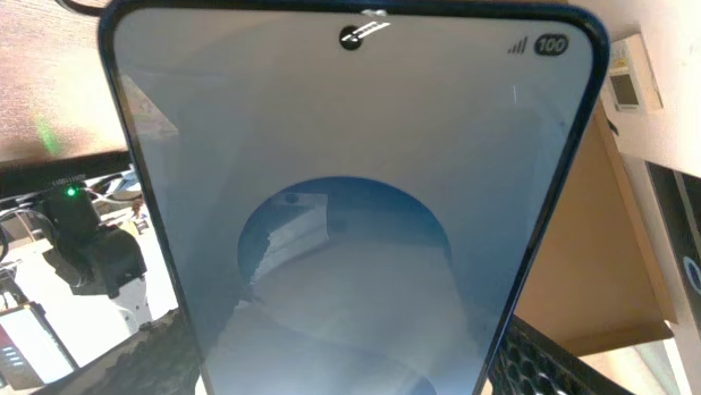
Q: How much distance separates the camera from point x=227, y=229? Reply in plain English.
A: Roughly 7.2 centimeters.
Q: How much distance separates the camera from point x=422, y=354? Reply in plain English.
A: Roughly 8.8 centimeters.
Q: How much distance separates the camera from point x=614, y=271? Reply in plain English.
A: Roughly 83.4 centimeters.
